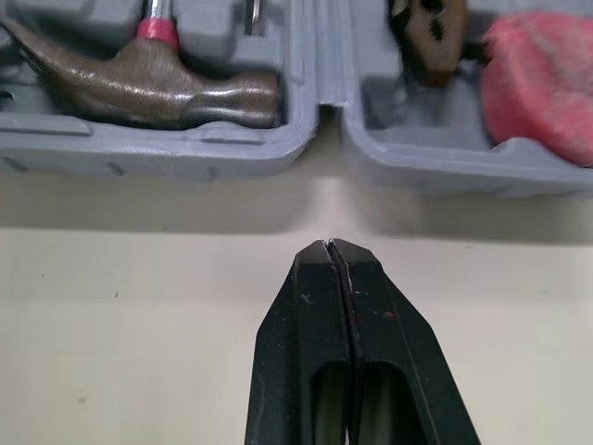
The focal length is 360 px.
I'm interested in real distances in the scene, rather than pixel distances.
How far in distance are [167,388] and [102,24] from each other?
0.095 meters

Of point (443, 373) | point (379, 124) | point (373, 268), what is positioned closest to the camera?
point (443, 373)

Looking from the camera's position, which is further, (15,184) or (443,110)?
(443,110)

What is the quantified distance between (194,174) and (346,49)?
5.5 cm

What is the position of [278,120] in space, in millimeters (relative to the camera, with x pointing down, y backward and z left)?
(-27, -94, 5)

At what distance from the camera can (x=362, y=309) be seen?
6.5 cm

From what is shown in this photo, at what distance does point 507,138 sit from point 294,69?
0.226 feet

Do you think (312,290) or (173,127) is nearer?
(312,290)

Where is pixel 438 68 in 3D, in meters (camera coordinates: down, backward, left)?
(-0.046, -0.107, -0.042)

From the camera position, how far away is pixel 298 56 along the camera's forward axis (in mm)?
99

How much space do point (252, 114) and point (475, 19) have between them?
0.083 meters

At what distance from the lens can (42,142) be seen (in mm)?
83

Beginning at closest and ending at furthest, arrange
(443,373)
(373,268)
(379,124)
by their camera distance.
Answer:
(443,373) < (373,268) < (379,124)

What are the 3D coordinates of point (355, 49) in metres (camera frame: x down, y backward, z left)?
(-0.050, -0.103, -0.016)

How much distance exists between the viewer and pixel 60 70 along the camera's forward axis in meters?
0.086

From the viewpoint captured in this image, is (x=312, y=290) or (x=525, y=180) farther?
(x=525, y=180)

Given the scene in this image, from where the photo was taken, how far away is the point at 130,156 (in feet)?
0.281

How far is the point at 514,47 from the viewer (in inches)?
4.32

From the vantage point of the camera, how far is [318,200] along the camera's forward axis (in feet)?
0.321

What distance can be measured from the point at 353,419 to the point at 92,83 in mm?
92

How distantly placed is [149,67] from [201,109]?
1.7 cm

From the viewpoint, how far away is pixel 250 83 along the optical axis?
0.093 metres

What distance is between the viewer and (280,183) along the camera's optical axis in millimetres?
98
